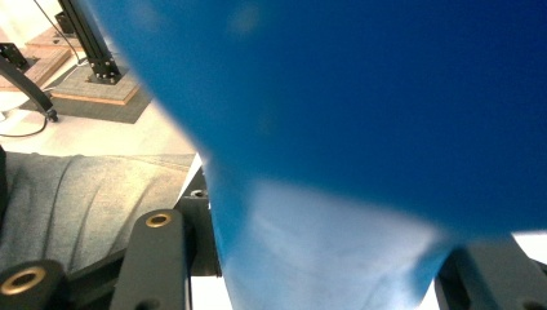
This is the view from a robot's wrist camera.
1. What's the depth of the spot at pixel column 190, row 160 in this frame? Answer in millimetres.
448 millimetres
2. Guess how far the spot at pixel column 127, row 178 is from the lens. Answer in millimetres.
398 millimetres
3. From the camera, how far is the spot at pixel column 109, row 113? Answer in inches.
52.7 inches
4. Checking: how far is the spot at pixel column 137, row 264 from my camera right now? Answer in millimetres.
61 millimetres
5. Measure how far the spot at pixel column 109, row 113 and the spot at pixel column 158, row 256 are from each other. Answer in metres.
1.502 metres
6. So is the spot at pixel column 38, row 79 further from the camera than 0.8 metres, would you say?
Yep
